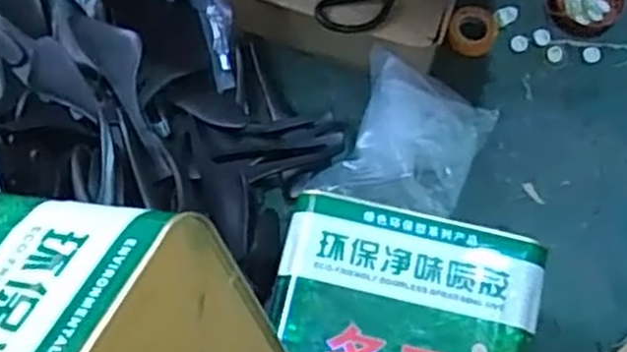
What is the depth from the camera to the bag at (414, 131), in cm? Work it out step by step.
Opposite edges: (388, 50), (321, 190)
Real size across the line of sight ≈ 18.4 cm
Size in the image = √((388 − 321)² + (190 − 50)²) = 155 px
Focal length ≈ 780 px
Distance = focal length × real size ÷ size in the image = 780 × 18.4 ÷ 155 = 92.6 cm
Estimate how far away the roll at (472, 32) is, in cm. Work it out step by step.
Opposite edges: (472, 5), (472, 58)
Real size across the line of sight ≈ 6.8 cm
Size in the image = 58 − 5 = 53 px
Distance = focal length × real size ÷ size in the image = 780 × 6.8 ÷ 53 = 100.1 cm
